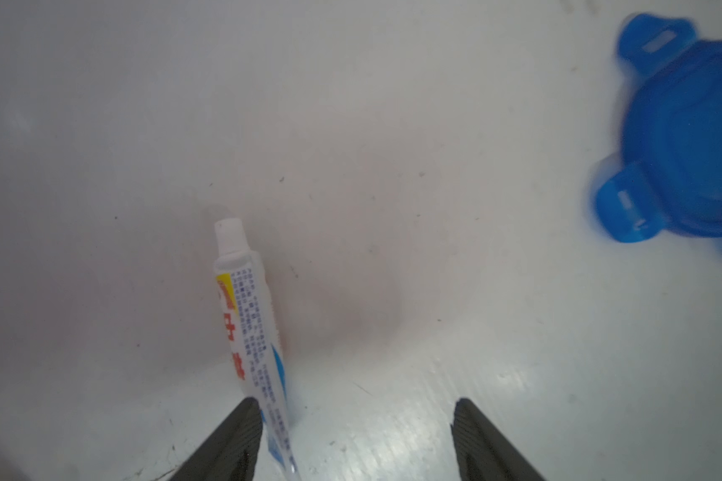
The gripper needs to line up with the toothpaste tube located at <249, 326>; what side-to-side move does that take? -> Left by 3.7 cm.
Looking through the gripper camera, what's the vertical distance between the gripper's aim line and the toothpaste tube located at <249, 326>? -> Up by 1.2 cm.
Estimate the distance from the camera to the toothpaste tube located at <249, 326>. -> Around 11.0 cm.
